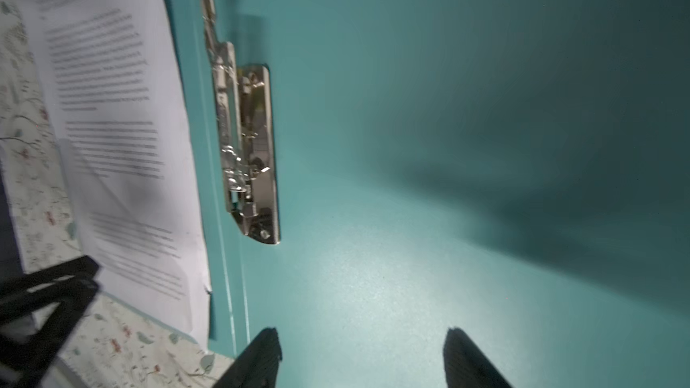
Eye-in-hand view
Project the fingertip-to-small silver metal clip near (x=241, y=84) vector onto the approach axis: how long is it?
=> 10.0 cm
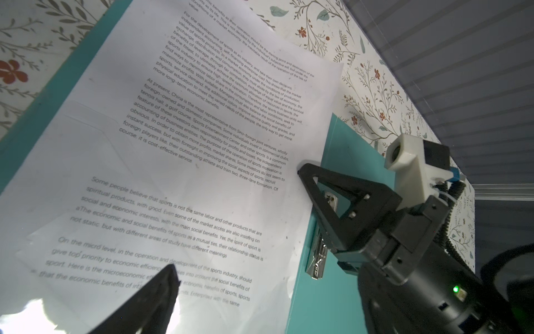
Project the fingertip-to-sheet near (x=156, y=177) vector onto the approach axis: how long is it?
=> 7.0 cm
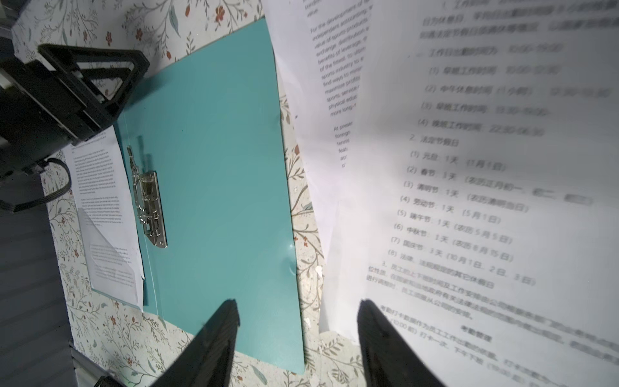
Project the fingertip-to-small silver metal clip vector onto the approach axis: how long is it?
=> 21.2 cm
